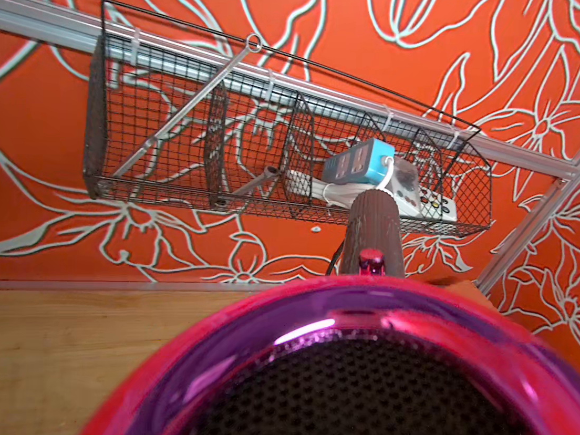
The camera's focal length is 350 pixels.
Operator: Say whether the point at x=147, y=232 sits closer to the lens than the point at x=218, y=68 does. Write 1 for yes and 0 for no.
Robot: 0
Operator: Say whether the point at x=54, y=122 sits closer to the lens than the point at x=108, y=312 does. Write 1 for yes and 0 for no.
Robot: 1
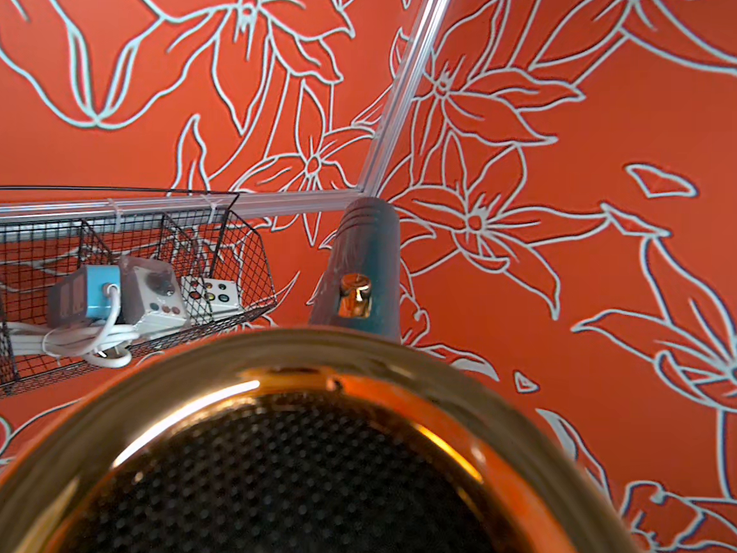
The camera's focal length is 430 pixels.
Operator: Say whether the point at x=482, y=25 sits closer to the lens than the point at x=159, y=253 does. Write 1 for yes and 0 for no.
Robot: 0
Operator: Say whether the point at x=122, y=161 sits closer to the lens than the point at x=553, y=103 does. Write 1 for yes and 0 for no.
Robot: 1
